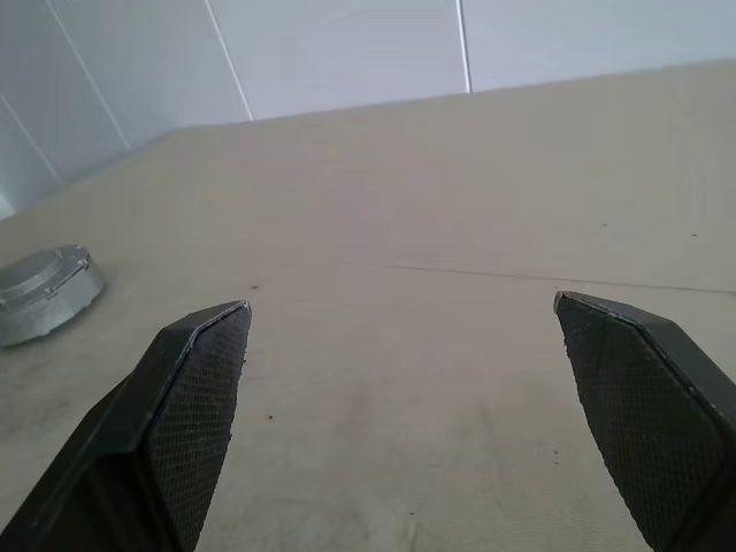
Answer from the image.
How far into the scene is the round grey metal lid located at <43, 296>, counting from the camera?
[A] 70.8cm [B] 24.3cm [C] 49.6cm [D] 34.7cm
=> [D]
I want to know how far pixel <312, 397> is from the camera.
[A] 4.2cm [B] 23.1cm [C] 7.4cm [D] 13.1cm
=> [B]
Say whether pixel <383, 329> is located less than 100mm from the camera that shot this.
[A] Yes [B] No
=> [B]
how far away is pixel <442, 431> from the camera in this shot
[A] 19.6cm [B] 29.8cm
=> [A]
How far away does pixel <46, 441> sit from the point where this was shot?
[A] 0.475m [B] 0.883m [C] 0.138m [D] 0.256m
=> [D]
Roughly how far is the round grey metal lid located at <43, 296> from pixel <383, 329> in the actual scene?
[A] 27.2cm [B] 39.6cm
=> [A]
